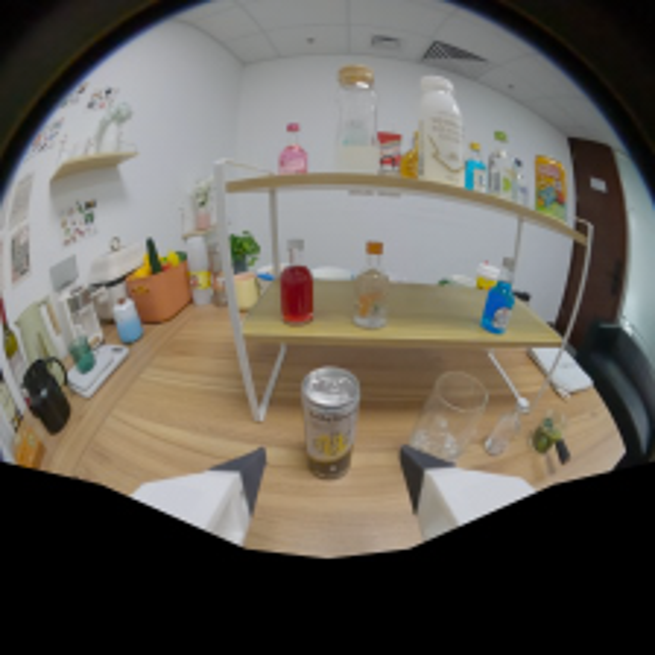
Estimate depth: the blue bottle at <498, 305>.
Maybe 26.8 cm.
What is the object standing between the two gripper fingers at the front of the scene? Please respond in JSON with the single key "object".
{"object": "drink can"}
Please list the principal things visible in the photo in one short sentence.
The photo shows a two-tier shelf holding assorted bottles, a can, a clear glass, a black jug, an orange container, a green plant and a dark door.
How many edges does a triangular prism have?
Nine edges
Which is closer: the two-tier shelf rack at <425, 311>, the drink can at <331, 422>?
The closer one is the drink can.
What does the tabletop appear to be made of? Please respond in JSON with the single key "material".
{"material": "wood"}
